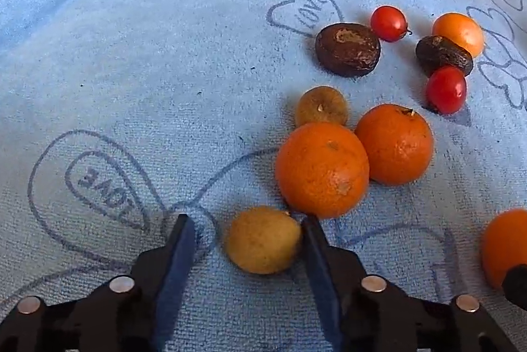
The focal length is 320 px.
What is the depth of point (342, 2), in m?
0.231
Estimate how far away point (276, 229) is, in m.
0.107
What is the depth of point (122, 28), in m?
0.201
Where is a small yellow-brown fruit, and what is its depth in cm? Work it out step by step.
Location: (261, 241)
Endpoints: (225, 233), (298, 248)
Apparent span = √((298 − 225)² + (248 − 233)²) = 75 px
Actual span ≈ 2.6 cm
Distance from the camera = focal length × actual span ÷ apparent span = 320 × 2.6 ÷ 75 = 11.1 cm
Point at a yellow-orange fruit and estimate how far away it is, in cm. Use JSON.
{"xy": [457, 34], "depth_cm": 18.6}
